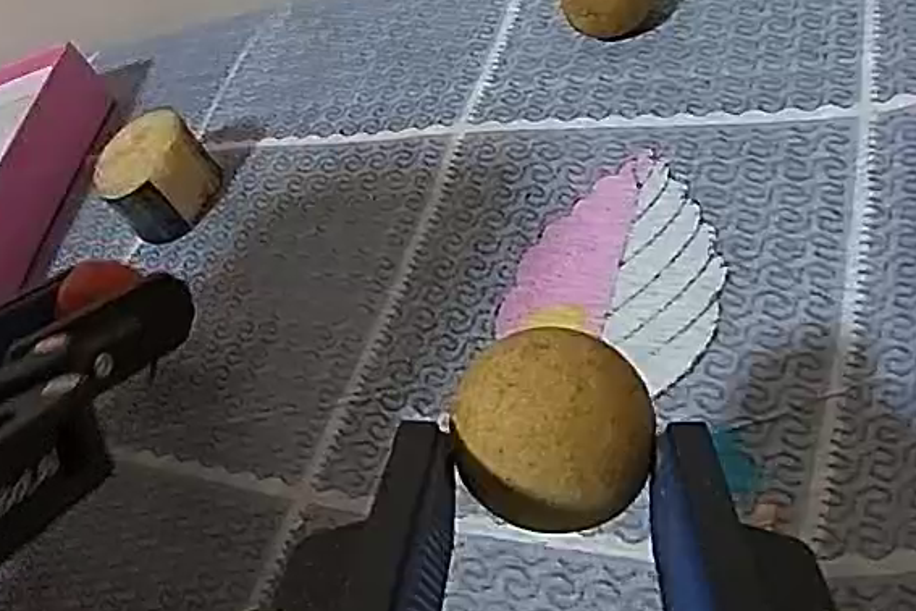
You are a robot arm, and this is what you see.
Input: What would you say the width of the small tan ball @ x=548, y=409 is? A rough figure will do.
Output: 1 inch
Input: Let me know the depth of the small tan ball @ x=548, y=409.
A) 5 inches
B) 3 inches
C) 7 inches
Output: A
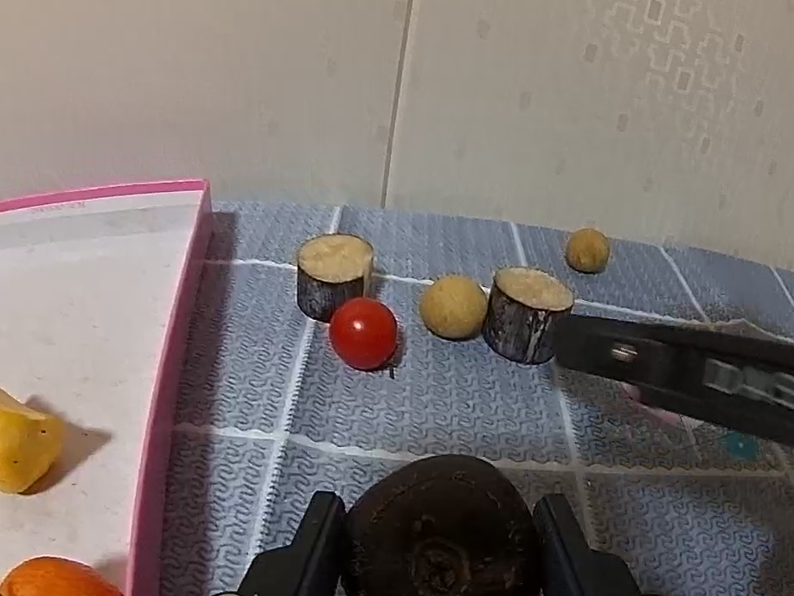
Input: What would you say the width of the red tomato @ x=361, y=327 is?
A) 2 inches
B) 1 inch
Output: B
Input: Let me know the depth of the dark round fruit @ x=443, y=565.
A) 4 inches
B) 7 inches
Output: A
